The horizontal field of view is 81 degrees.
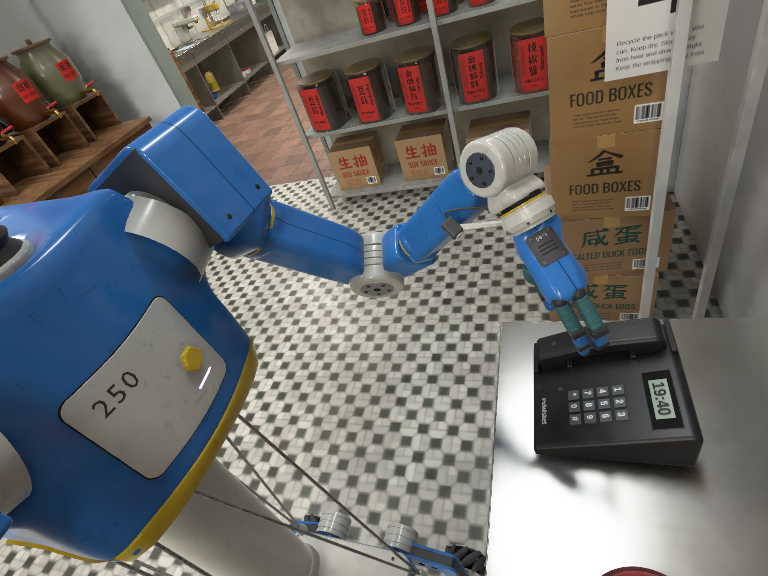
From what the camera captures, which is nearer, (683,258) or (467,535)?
(467,535)

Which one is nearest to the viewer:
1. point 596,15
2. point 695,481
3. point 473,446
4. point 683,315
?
point 695,481

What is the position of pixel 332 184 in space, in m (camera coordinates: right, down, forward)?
(-0.401, -0.807, 3.525)

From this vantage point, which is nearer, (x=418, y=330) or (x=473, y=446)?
(x=473, y=446)

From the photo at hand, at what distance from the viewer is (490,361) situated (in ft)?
6.170

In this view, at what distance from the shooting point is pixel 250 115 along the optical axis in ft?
18.333

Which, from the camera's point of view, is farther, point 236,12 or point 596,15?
point 236,12

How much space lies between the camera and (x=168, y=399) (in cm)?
49.0

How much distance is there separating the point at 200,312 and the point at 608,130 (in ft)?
4.191

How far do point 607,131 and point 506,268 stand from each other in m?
1.002

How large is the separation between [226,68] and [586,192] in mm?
6098

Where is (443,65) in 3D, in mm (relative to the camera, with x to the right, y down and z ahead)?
(313, -1169, 2377)

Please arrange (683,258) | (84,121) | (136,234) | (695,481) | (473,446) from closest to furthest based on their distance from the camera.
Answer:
(136,234) < (695,481) < (473,446) < (683,258) < (84,121)

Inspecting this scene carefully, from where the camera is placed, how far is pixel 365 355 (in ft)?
6.893

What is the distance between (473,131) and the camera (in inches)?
107.83

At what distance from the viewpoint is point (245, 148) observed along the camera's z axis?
15.508 feet

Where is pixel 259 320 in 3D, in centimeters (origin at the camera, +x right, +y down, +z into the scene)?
(-69.3, 18.1, 251.7)

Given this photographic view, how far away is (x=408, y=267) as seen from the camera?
73.7 cm

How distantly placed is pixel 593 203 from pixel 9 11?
12.306 feet

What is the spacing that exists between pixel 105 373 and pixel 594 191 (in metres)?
1.469

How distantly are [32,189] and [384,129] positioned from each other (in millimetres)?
2157

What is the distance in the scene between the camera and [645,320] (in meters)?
0.656

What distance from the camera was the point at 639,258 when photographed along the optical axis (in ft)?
5.303
